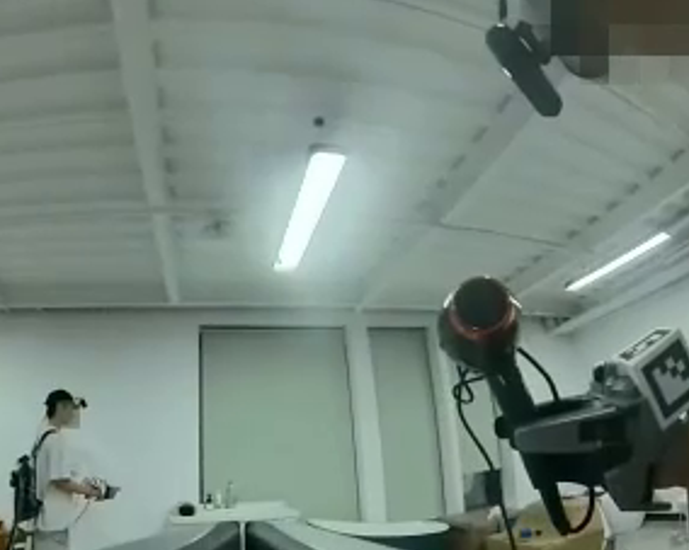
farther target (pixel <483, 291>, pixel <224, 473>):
pixel <224, 473>
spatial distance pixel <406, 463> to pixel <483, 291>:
371cm
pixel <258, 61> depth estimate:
156cm
